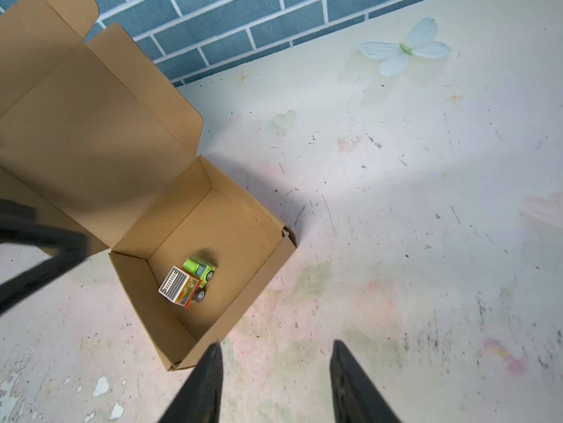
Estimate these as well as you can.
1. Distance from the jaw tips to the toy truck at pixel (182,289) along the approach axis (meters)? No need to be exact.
0.14 meters
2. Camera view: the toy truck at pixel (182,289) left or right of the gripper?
Left
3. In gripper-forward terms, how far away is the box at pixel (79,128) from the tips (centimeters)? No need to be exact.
22 centimeters
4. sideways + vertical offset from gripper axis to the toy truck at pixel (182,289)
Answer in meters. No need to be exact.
Left 0.09 meters / down 0.09 meters
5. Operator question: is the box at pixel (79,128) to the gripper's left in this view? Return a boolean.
True
